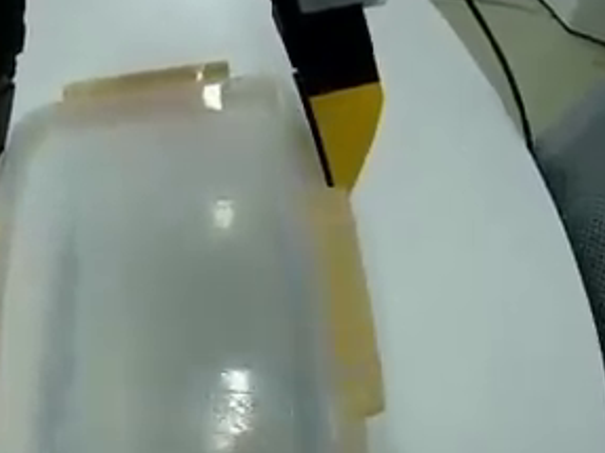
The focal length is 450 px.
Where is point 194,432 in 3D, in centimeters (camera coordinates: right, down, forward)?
(-2.3, 4.7, 9.3)

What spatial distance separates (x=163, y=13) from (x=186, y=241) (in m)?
0.25

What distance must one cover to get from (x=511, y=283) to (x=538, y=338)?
0.03 m

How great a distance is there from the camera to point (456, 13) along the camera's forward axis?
5.785ft

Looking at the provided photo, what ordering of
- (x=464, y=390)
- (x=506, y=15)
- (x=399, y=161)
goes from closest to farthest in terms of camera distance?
1. (x=464, y=390)
2. (x=399, y=161)
3. (x=506, y=15)

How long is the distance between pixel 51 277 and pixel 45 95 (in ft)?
0.63

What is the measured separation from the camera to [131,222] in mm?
121

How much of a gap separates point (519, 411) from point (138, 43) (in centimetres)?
30.9

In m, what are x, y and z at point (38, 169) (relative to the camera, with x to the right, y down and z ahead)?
(-0.084, -0.021, 0.128)

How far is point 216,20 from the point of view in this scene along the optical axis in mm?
293

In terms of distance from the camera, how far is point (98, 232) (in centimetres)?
11.9

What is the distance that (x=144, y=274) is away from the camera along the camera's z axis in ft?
0.37

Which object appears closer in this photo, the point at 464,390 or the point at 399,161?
the point at 464,390

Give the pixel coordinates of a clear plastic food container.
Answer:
(157,395)

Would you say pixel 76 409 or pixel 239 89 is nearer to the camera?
pixel 76 409

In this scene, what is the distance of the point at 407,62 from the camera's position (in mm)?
283

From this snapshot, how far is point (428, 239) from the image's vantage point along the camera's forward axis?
211mm

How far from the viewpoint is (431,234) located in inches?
8.37
